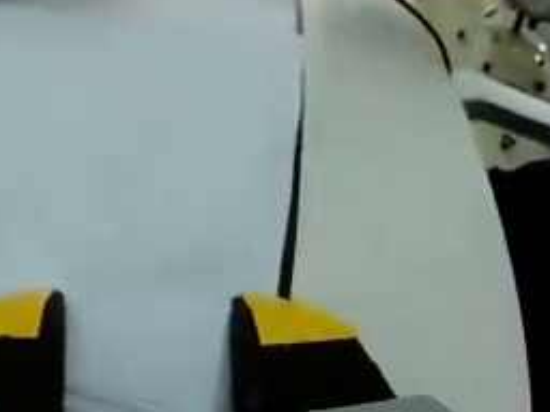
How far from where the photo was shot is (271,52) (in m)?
0.24

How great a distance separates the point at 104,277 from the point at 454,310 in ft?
0.38

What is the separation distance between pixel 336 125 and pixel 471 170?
7.1cm

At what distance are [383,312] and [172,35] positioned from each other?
180 millimetres

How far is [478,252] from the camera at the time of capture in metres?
0.17

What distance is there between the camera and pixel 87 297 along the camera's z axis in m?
0.12

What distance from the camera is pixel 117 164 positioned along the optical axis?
15.8 centimetres

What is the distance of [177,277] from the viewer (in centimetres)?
13.3

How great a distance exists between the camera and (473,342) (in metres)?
0.14

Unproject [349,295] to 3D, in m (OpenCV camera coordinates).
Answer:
(0.025, 0.029, 0.146)

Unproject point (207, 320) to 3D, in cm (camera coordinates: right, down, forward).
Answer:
(-1.7, 3.3, 12.6)

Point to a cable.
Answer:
[404, 3]

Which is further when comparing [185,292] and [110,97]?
[110,97]

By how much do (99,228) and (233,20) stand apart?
0.574 ft

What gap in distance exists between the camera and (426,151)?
8.18 inches

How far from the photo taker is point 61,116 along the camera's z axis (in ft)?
0.55

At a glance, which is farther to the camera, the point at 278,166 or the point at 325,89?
the point at 325,89

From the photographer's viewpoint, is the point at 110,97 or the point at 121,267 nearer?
the point at 121,267
